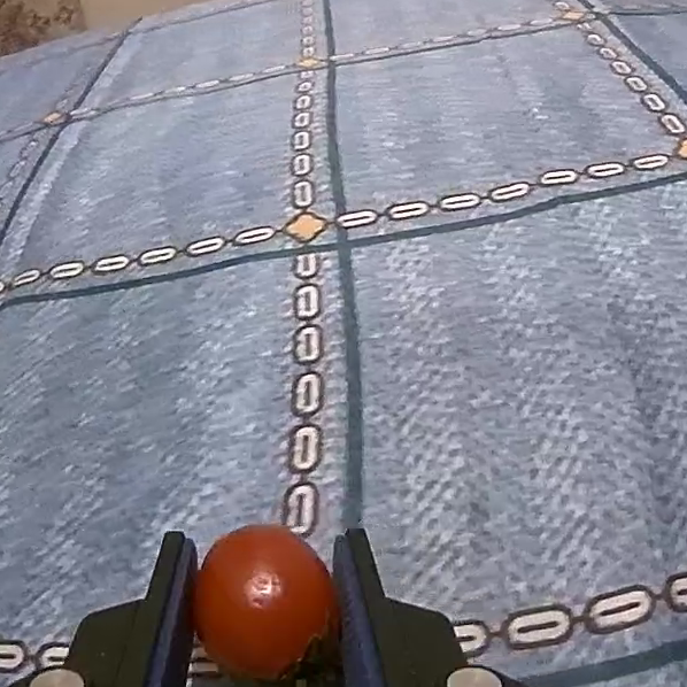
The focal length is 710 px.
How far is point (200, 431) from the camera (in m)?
0.170
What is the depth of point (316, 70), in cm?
29.0
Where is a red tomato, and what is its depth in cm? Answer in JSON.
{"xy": [261, 586], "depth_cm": 10.2}
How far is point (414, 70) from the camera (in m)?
0.270
